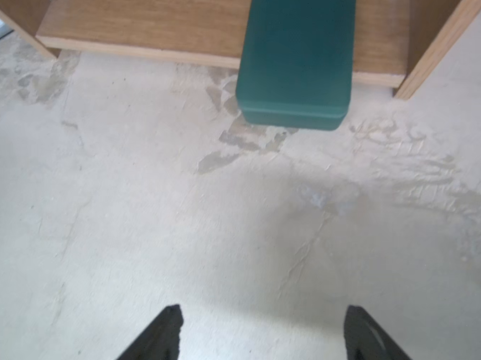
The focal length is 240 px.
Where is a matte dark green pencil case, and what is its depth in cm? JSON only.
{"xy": [294, 47], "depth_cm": 15.6}
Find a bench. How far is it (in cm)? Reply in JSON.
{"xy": [153, 13], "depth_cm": 20.3}
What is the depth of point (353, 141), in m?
0.181
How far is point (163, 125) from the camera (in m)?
0.201
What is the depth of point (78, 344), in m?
0.161
